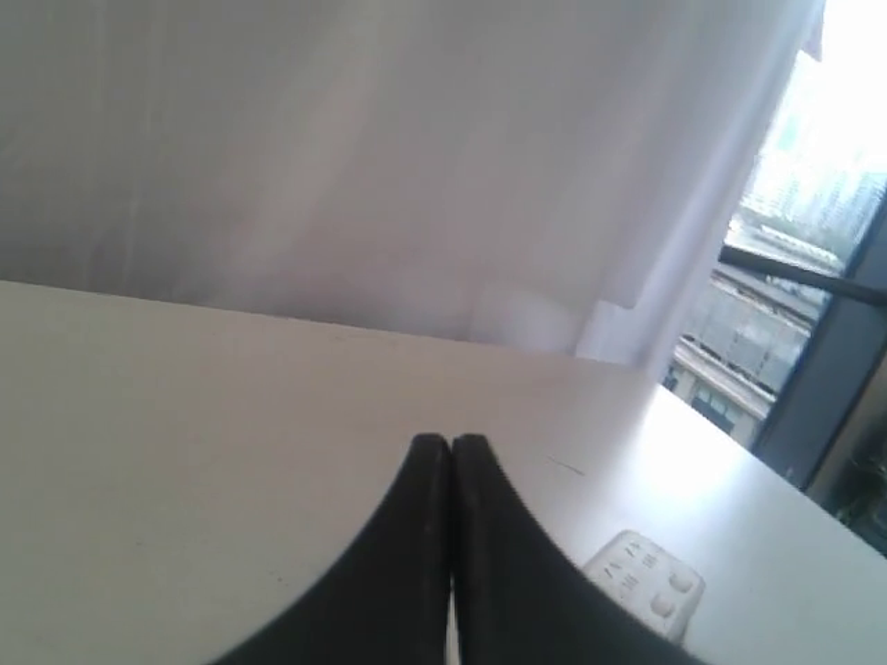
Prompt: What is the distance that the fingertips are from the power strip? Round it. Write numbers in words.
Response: thirty-eight centimetres

